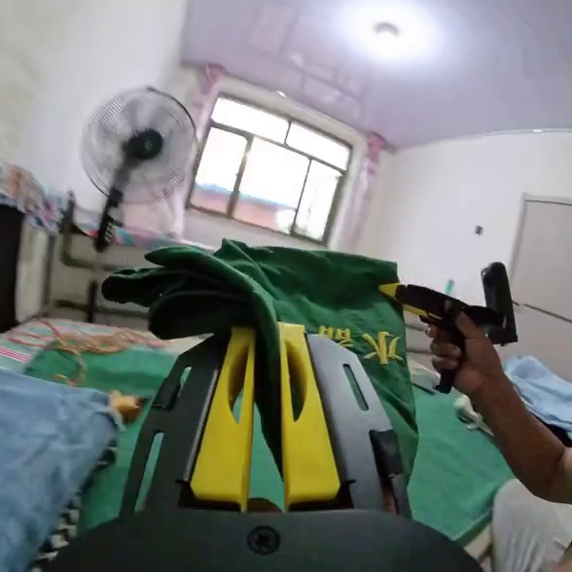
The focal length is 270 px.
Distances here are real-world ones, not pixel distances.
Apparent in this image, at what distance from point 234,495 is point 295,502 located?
15 millimetres

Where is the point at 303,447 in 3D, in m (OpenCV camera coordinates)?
(0.005, 0.044, 0.066)

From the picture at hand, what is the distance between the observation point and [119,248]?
1244 mm

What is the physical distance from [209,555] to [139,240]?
4.844 ft

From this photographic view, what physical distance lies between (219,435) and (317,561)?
0.044 meters

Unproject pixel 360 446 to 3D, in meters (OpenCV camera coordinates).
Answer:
(0.022, 0.044, 0.067)

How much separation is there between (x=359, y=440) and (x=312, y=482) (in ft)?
0.062

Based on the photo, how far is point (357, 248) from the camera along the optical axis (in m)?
4.153

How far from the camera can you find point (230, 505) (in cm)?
5.2

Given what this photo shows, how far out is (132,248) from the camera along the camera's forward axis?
1.274m

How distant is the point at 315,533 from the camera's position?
0.130 feet

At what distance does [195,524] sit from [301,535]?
22mm

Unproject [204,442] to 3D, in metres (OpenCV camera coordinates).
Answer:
(-0.023, 0.043, 0.066)

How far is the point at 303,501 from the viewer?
0.176ft

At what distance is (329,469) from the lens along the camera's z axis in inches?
2.37

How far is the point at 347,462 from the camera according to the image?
6.2 cm

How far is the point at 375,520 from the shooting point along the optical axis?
0.138 feet
